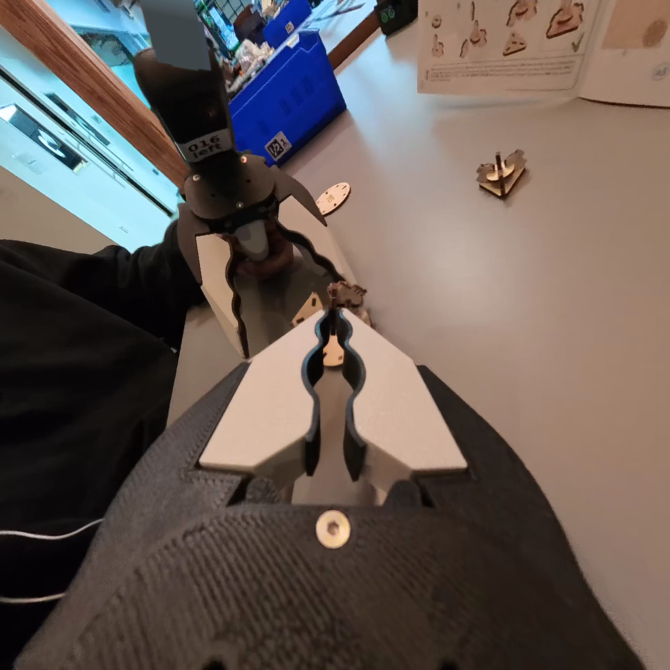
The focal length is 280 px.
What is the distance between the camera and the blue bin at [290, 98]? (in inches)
roughly 17.7 in
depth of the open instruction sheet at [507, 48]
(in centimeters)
roughly 22.9 cm
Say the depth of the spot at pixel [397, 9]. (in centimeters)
roughly 51.5 cm
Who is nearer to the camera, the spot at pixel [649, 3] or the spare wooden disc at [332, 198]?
the spot at pixel [649, 3]
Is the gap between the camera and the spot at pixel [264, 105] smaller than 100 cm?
yep
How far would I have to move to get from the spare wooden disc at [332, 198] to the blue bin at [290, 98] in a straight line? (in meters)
roughly 0.247 m
